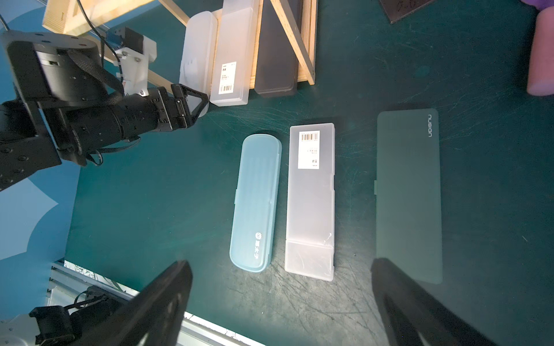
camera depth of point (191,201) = 41.2 centimetres
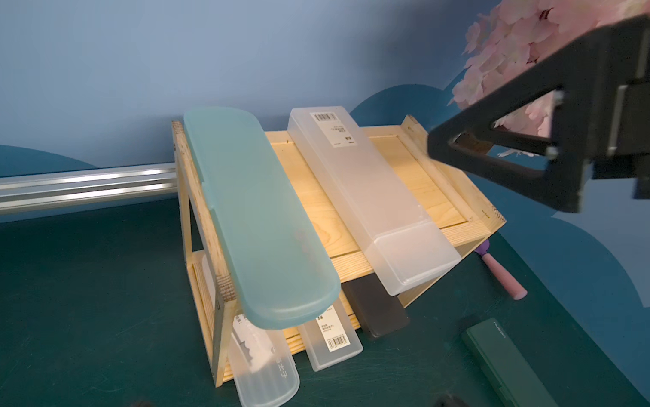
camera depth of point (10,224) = 35.4 centimetres
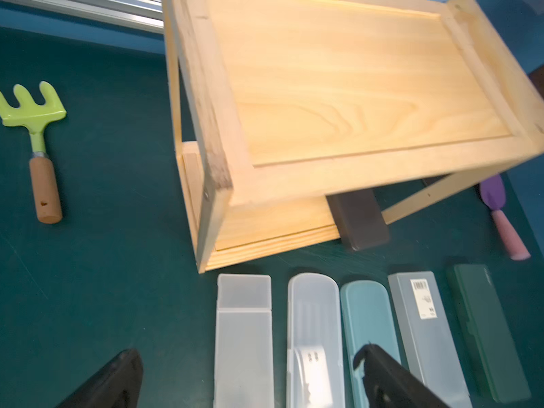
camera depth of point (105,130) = 32.1 centimetres
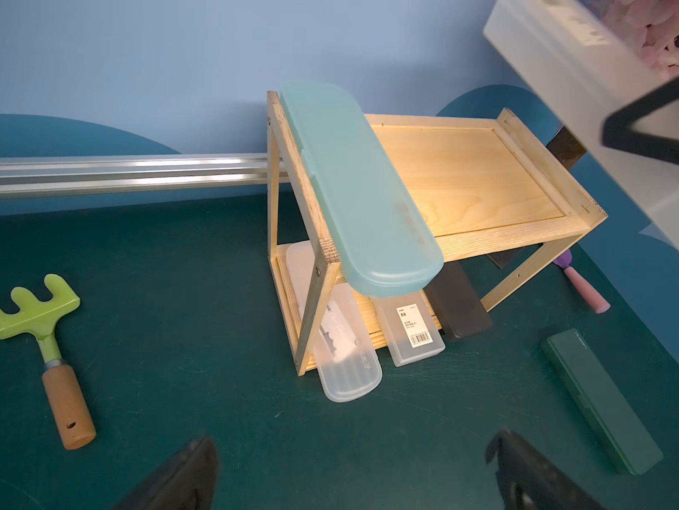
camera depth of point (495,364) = 41.1 centimetres
